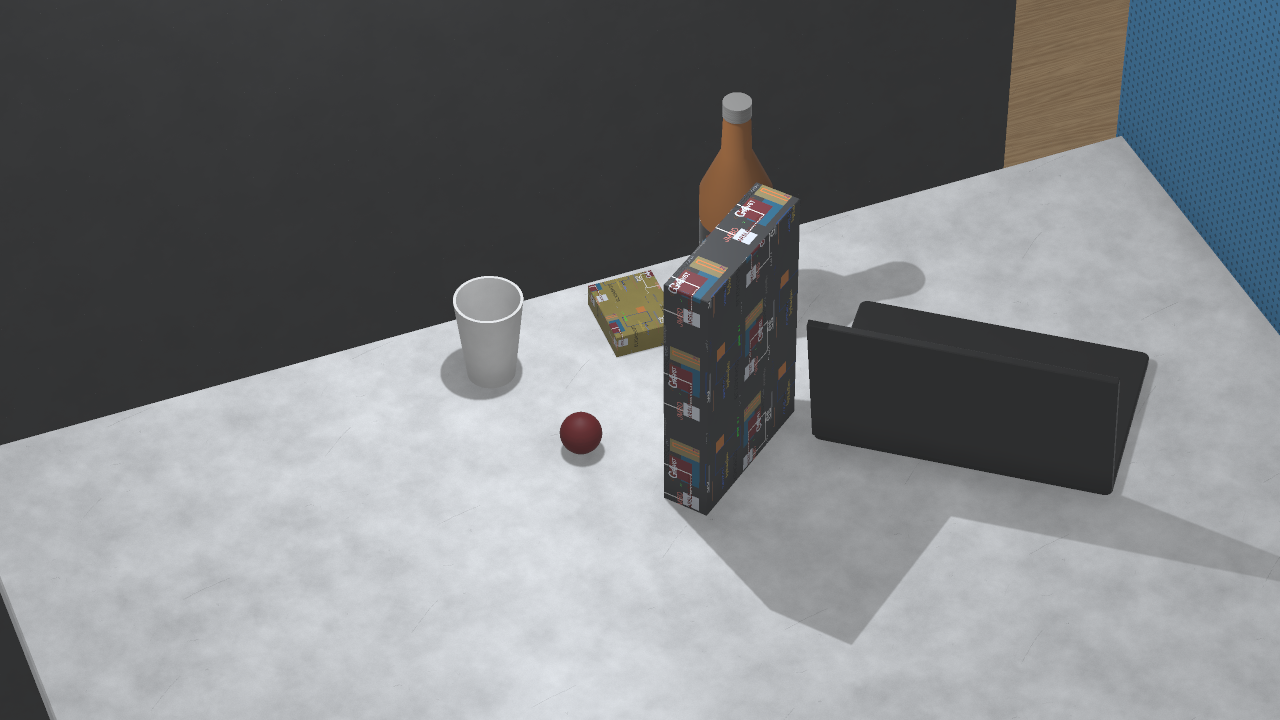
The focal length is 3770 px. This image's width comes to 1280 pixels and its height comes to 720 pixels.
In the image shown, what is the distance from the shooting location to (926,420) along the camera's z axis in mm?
3798

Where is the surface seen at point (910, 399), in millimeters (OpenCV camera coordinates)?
(271, 40, 3775)

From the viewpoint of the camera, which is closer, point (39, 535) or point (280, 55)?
point (39, 535)

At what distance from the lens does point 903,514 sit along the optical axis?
12.476 ft

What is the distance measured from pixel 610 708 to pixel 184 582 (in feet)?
1.50

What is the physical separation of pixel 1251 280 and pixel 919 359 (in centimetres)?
49.5

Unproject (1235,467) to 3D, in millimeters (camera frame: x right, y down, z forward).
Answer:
(608, 110, 3849)

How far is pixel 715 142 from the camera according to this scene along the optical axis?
4.43 metres

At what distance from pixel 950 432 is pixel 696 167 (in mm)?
746

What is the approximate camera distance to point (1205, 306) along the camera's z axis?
4.03 metres

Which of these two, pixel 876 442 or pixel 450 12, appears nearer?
pixel 876 442

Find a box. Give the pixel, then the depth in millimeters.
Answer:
[629,312], 3985 millimeters

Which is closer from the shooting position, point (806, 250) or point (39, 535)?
point (39, 535)

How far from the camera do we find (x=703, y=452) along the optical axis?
147.42 inches

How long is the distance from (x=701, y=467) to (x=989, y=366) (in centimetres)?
30.6

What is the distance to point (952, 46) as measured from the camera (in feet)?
14.69

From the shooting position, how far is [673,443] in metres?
3.76

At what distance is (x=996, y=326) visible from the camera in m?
3.99

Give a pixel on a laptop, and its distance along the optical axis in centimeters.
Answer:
[975, 395], 373.8 centimeters
